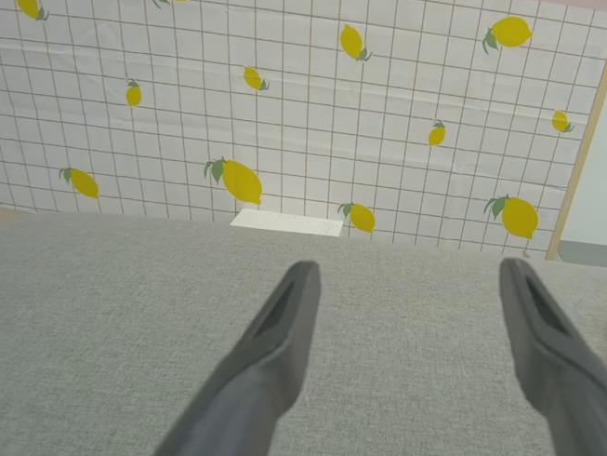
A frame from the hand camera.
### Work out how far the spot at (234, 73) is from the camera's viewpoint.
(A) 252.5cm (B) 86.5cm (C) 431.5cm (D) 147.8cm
B

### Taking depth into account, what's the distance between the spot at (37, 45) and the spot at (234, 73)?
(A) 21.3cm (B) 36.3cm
B

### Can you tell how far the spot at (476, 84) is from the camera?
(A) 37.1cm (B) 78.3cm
B

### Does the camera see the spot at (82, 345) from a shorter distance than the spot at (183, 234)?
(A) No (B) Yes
B

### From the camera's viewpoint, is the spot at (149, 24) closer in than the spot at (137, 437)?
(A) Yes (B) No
B

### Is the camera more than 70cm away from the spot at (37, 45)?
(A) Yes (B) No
A

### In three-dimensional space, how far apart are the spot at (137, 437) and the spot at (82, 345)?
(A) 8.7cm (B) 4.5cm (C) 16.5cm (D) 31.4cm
A

